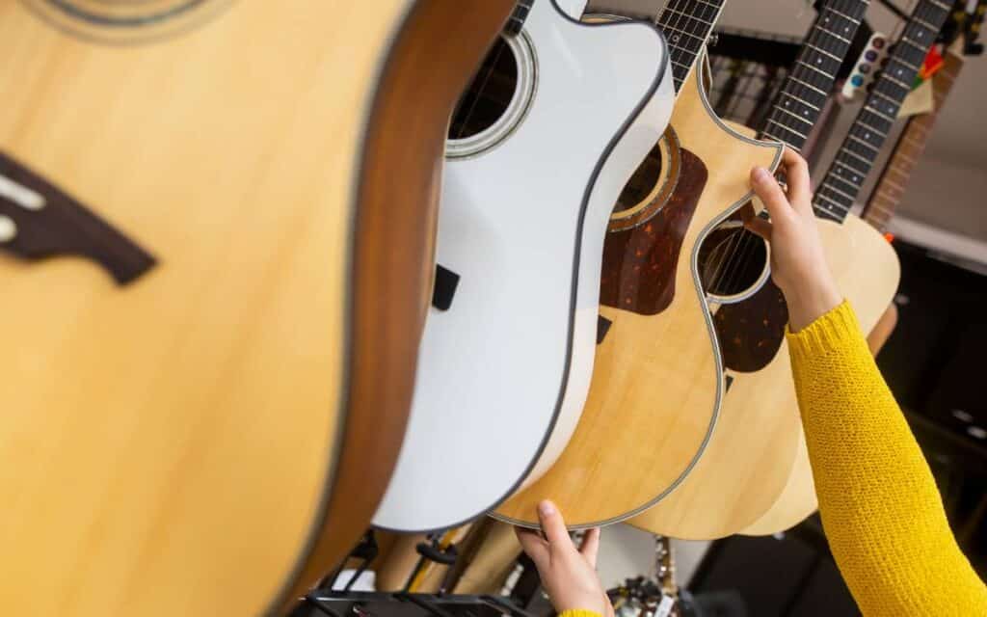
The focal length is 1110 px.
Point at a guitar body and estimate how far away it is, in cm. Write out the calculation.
Pixel: (653, 332)
Endpoints: (598, 522), (696, 71)
Size in pixels = sqrt((696 - 598)^2 + (522 - 71)^2) = 462 px
True size ≈ 46.8 cm
Distance = focal length * true size / size in pixels = 1110 * 46.8 / 462 = 112.4 cm
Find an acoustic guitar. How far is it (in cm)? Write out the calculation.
Pixel: (876, 217)
Endpoints: (770, 533), (951, 51)
Size in pixels = sqrt((951 - 770)^2 + (533 - 51)^2) = 515 px
True size ≈ 89.4 cm
Distance = focal length * true size / size in pixels = 1110 * 89.4 / 515 = 192.7 cm
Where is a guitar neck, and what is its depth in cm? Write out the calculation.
Pixel: (909, 150)
Endpoints: (871, 223), (956, 55)
Size in pixels = sqrt((956 - 871)^2 + (223 - 55)^2) = 188 px
True size ≈ 33.1 cm
Distance = focal length * true size / size in pixels = 1110 * 33.1 / 188 = 195.4 cm
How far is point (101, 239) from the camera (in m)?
0.686
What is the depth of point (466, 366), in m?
0.912
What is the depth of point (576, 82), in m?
0.949
